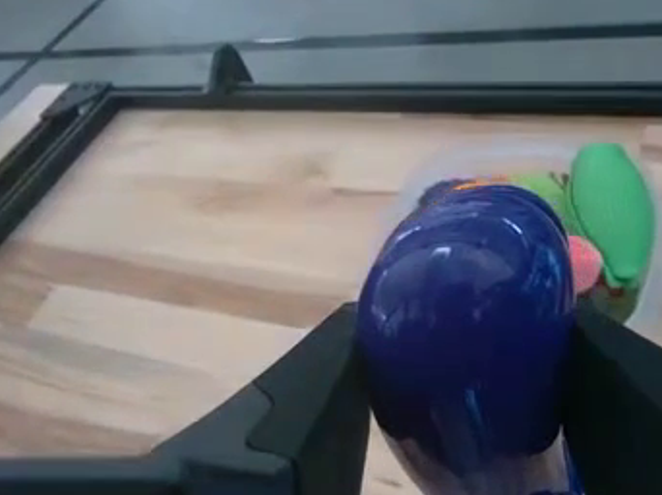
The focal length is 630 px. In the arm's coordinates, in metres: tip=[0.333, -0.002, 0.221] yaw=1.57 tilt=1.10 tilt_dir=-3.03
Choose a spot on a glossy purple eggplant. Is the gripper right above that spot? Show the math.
Glossy purple eggplant: pixel (471, 354)
Where the gripper would land: (462, 323)
Gap right in the image ≈ 0.003 m
Gap up in the image ≈ -0.016 m
Image right, in the arm's axes = (cos(yaw), sin(yaw)) = (cos(1.57), sin(1.57)) = (0.001, 1.000)
Image up, in the arm's axes = (-sin(yaw), cos(yaw)) = (-1.000, 0.001)
Move = gap right × image right + gap up × image up = 0.003 × (0.001, 1.000) + (-0.016) × (-1.000, 0.001) = (0.016, 0.003) m
Target = tip + move = (0.333, -0.002) + (0.016, 0.003) = (0.349, 0.001) m
Distance to move = √(0.016² + 0.003²) = 0.016 m
Lined up (within 0.02 m)? 0.016 < 0.02, so yes
